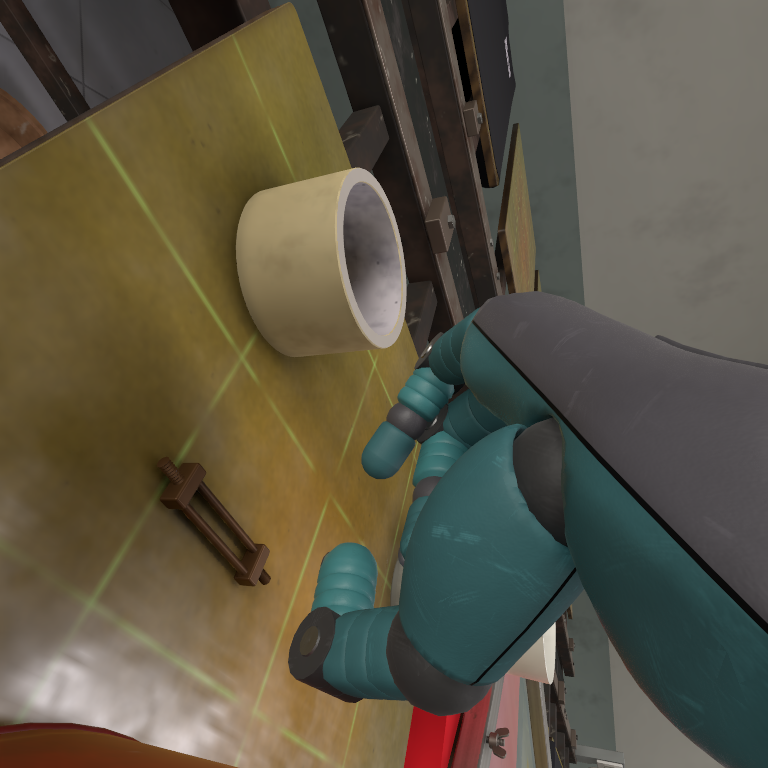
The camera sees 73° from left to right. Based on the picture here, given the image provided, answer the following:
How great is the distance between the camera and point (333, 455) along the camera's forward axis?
0.288 meters

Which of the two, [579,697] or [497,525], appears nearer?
[497,525]

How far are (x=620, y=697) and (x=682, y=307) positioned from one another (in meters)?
2.115

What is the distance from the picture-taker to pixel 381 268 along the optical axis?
273mm

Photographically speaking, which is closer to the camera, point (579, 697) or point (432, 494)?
point (432, 494)

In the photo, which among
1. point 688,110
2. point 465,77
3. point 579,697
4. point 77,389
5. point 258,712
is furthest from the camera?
point 579,697

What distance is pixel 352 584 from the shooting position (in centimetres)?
13.3

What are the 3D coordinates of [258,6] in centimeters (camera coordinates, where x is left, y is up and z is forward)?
(8.0, 23.9, 32.7)

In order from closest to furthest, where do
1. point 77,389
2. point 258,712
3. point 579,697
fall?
point 77,389
point 258,712
point 579,697

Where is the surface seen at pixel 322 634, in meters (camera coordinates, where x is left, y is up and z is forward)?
(0.015, -0.059, 0.122)

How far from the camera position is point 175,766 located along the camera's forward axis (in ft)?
0.364

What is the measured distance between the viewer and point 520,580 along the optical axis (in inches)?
3.17

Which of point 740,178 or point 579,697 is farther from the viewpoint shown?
point 579,697

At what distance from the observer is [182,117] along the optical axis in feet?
0.635

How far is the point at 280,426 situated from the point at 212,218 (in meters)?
0.095

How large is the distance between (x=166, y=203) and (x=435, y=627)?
16.6 cm

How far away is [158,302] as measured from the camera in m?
0.177

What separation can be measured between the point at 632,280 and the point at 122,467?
2.682 meters

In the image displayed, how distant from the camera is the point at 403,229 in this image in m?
0.524

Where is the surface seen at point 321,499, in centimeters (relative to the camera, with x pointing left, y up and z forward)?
(3.3, -6.1, 27.2)

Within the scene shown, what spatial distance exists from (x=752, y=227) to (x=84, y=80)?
2.463 m

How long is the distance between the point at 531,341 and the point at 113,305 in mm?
129

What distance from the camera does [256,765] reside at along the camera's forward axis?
0.209 m
